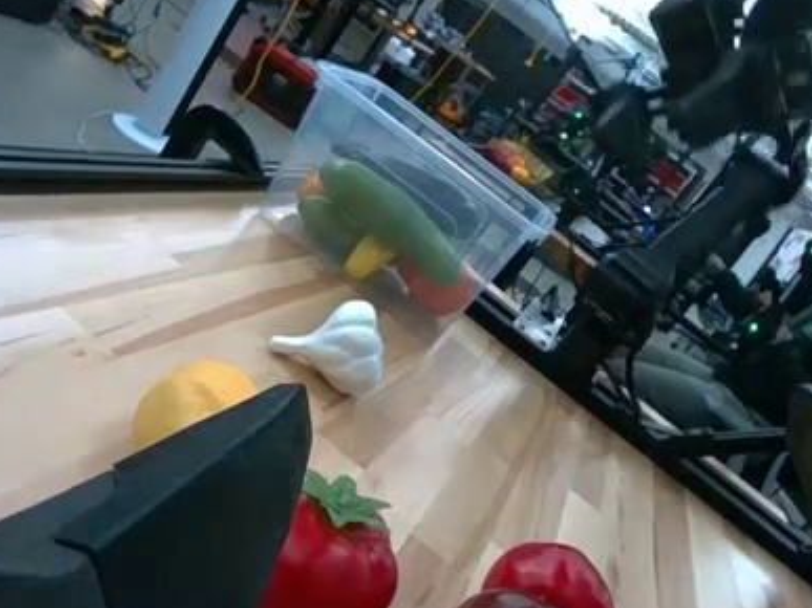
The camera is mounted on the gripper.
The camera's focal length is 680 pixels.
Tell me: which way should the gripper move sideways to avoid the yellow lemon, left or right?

right

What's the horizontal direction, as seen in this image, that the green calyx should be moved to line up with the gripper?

right

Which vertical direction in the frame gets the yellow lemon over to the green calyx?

down

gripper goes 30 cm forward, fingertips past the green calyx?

yes

